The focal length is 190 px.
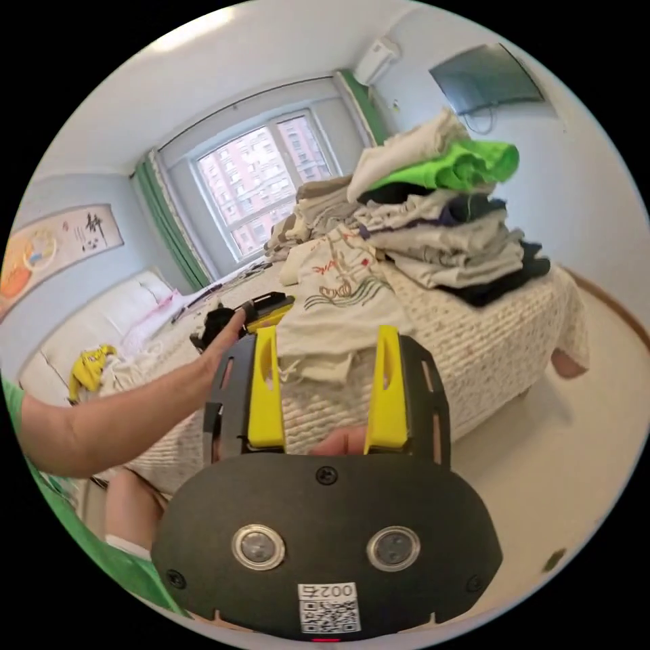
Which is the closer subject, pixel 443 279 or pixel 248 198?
pixel 443 279

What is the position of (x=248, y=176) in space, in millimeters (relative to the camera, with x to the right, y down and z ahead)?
(-1267, -2419, 2271)

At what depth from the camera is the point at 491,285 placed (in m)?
0.24

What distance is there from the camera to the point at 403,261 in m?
0.41

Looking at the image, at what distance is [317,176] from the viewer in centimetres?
251.4

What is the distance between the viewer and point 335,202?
2.695 ft

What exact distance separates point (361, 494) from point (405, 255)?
464 mm

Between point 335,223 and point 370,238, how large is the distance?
0.47 meters

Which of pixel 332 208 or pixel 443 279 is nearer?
pixel 443 279

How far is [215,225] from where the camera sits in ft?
8.19

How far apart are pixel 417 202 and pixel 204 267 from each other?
10.828 feet

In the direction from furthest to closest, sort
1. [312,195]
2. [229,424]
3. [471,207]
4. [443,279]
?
[312,195], [443,279], [471,207], [229,424]

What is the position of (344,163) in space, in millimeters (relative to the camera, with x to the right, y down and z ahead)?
(256, -2640, 2337)

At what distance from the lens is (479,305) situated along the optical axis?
0.24 m

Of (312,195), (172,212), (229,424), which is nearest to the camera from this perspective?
(229,424)

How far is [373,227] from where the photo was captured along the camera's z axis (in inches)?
18.36

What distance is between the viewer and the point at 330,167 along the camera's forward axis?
2438mm

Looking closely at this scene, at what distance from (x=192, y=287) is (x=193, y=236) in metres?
0.86

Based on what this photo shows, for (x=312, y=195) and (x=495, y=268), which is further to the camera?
(x=312, y=195)

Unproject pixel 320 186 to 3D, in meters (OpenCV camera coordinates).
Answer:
(-0.039, -0.687, 0.763)

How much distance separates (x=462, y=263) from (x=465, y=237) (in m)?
0.04

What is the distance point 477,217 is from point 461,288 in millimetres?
122

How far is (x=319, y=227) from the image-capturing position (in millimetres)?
910
